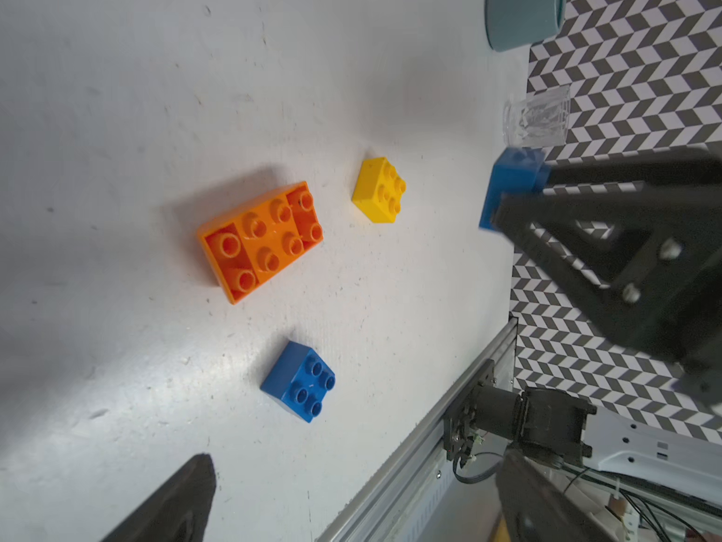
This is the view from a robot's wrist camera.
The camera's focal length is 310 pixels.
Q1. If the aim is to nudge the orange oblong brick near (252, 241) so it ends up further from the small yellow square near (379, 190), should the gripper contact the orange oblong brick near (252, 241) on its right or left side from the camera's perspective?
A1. right

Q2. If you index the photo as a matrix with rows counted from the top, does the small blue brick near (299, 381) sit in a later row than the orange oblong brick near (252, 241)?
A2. yes

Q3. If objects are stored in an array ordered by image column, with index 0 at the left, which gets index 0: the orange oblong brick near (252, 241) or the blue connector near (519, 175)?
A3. the orange oblong brick

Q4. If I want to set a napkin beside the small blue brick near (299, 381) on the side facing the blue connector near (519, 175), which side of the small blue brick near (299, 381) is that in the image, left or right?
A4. right

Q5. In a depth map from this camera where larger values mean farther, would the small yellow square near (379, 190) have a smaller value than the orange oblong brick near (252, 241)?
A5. no

